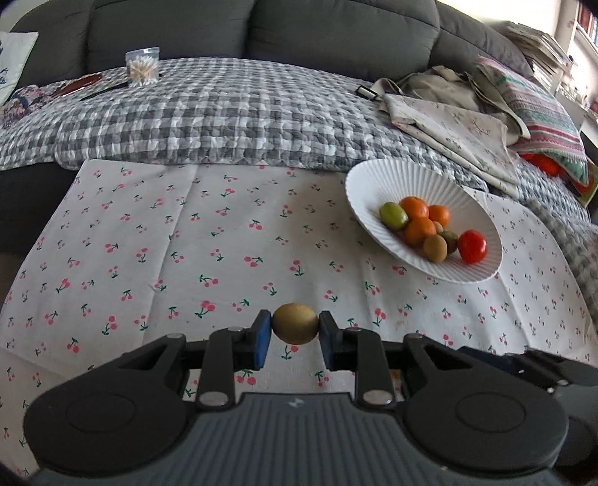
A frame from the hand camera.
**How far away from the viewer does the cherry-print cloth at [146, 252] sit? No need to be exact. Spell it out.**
Ten inches

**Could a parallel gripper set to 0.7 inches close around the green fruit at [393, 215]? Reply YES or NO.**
NO

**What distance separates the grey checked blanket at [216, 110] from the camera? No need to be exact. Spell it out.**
Fourteen inches

